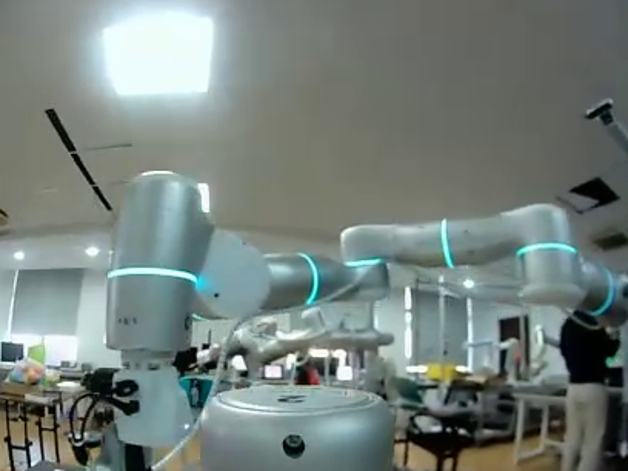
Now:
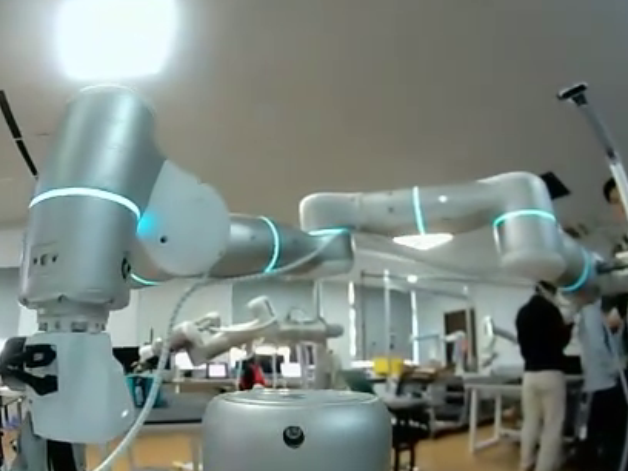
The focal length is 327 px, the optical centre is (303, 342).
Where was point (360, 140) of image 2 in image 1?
[410, 149]
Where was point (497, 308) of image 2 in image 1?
[548, 317]
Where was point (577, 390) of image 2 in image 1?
[619, 404]
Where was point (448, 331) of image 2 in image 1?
[502, 338]
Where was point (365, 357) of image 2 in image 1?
[418, 363]
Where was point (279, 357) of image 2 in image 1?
[333, 360]
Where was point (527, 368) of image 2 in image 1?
[571, 380]
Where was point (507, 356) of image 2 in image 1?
[557, 365]
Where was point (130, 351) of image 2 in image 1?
[188, 354]
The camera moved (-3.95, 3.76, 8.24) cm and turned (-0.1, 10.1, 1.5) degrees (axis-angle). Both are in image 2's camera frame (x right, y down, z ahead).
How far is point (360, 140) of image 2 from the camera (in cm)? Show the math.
Match in image 1: (410, 149)
Lens distortion: too large to triangulate
Depth ≈ 215.3 cm
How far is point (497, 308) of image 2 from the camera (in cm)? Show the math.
Match in image 1: (548, 317)
Lens distortion: too large to triangulate
Depth ≈ 485.1 cm
